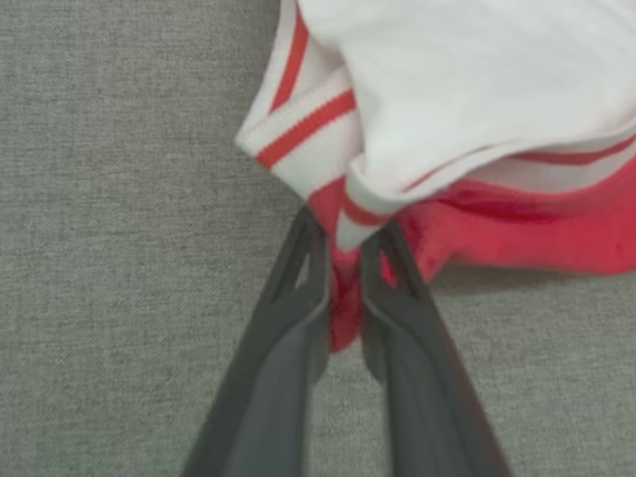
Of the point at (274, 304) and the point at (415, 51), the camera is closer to the point at (274, 304).
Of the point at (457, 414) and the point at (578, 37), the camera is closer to the point at (457, 414).
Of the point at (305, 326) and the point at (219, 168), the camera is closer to the point at (305, 326).
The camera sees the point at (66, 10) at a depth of 17.4 centimetres.
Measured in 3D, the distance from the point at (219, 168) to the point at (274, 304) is 9.5 centimetres.
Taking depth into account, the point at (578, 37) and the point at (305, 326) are 10.6 centimetres apart.
